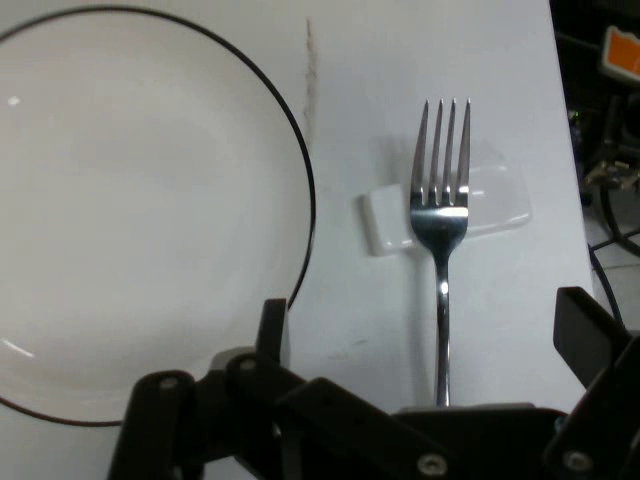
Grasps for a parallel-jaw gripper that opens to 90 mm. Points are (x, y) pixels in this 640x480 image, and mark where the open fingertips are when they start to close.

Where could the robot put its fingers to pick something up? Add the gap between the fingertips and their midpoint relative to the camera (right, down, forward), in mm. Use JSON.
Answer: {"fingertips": [[393, 159], [480, 171]], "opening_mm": 44, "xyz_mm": [57, -36, 298]}

